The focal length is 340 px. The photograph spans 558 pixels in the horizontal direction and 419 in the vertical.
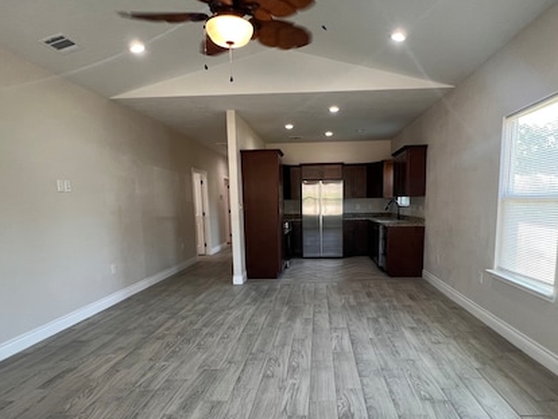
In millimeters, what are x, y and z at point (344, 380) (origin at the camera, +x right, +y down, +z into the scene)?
(490, 1270, 2363)

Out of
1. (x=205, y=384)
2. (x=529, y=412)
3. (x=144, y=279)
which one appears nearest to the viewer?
(x=529, y=412)

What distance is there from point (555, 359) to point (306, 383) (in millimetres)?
1858

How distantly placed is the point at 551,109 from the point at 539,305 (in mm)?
1542

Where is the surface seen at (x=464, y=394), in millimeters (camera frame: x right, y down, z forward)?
(1260, 1255, 2099)

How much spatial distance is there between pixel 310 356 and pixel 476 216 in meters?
2.46

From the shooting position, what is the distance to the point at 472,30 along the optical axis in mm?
3118

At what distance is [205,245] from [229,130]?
397 cm

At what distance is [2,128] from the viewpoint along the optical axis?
3.30m

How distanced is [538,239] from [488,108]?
5.02ft

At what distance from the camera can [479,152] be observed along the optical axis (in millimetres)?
3708

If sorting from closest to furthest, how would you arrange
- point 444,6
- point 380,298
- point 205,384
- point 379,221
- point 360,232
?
point 205,384, point 444,6, point 380,298, point 379,221, point 360,232

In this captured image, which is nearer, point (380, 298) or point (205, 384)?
point (205, 384)

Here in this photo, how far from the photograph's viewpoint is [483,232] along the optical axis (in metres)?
3.55

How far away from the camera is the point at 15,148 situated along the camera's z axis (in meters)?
3.41

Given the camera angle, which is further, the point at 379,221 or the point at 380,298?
the point at 379,221

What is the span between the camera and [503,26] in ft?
9.67

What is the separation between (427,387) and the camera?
221 cm

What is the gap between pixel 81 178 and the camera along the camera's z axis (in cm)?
423

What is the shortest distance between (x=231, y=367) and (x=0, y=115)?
9.70 ft

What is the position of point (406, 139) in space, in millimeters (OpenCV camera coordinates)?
(2597, -1346, 6898)

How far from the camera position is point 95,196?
4439 mm

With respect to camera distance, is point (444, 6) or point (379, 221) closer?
point (444, 6)
